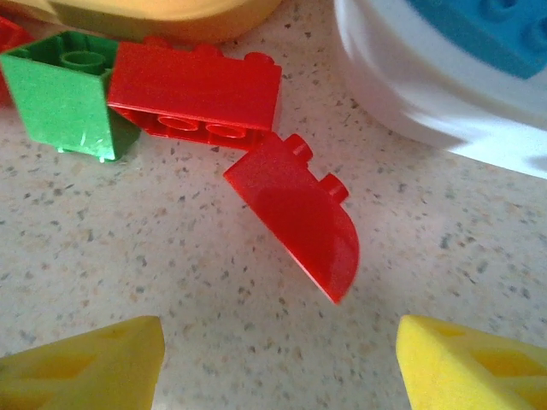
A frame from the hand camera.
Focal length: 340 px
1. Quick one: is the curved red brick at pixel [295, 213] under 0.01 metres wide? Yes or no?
no
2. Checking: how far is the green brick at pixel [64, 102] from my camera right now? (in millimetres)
around 102 millimetres
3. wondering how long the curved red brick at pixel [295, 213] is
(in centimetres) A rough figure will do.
around 4 centimetres
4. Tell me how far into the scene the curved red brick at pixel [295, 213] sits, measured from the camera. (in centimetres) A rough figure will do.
around 9 centimetres
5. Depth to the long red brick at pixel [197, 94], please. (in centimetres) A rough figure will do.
around 9 centimetres
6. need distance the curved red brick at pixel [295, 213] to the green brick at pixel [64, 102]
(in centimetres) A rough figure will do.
around 8 centimetres
